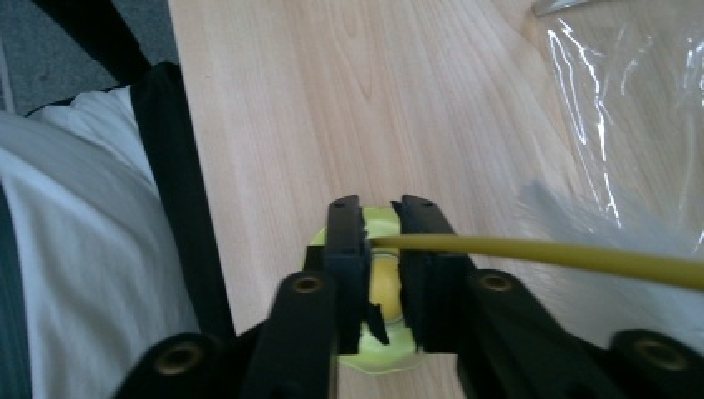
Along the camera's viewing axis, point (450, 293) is 7.8 centimetres out.
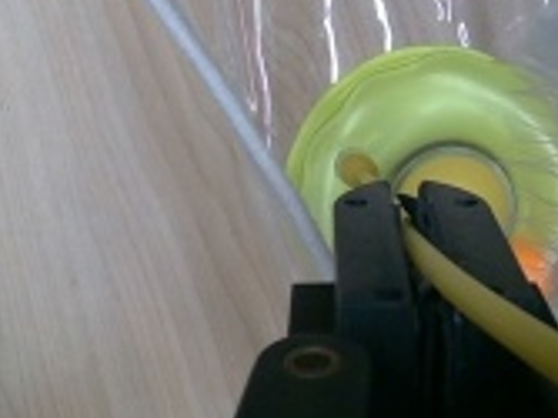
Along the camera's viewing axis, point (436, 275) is 8.6 centimetres out.
